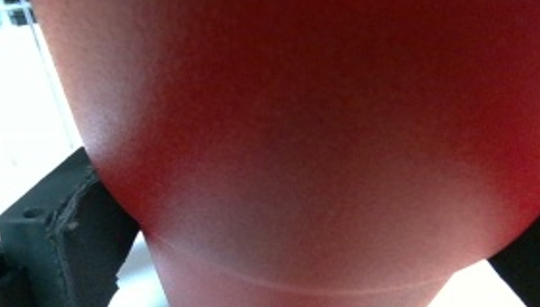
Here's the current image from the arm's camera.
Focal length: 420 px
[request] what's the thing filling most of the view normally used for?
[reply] It looks like a cup, so it's normally used for holding drinks.
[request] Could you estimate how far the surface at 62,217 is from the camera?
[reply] It's about 72 mm away.
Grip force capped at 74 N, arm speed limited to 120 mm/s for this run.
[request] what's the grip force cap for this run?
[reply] The grip force is capped at 74 N.
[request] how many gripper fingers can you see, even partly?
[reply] Two, one each side
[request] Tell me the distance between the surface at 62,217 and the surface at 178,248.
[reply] approx 23 mm
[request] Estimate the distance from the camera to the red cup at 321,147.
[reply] It's about 42 mm away.
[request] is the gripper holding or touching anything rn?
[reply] Yes, it has what looks like a smooth red cup between its black jaws.
